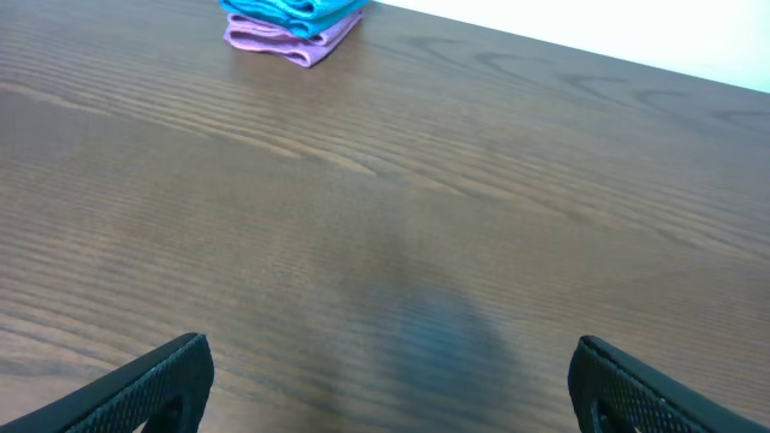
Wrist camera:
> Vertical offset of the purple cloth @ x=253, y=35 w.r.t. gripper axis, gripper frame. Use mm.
Up by 64 millimetres
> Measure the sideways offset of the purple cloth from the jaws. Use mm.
Left by 141 millimetres
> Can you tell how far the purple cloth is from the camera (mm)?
407 millimetres
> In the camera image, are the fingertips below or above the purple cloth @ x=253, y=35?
Below
